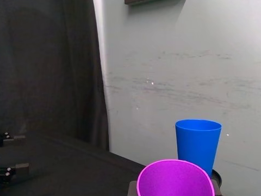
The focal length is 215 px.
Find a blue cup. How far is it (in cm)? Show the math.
Position in the image: (198, 144)
Edges: (176, 141), (216, 149)
Size in pixels = sqrt((216 - 176)^2 + (149 - 141)^2) = 41 px
True size: about 5.4 cm
Depth = focal length * true size / size in pixels = 215 * 5.4 / 41 = 28.3 cm
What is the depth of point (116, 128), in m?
1.068
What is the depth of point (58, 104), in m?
0.890
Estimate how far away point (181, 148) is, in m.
0.292
